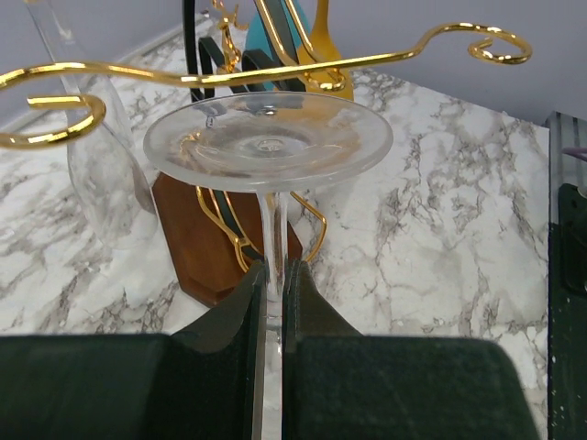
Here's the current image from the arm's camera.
The point at (309, 249) appears at a camera distance of 0.42 m.
A string stretched from the point at (440, 208) to the point at (76, 294) would measure 0.44 m.
The estimated depth of the point at (399, 18) from the camera is 0.65 m.
The depth of the point at (484, 184) is 0.52 m.
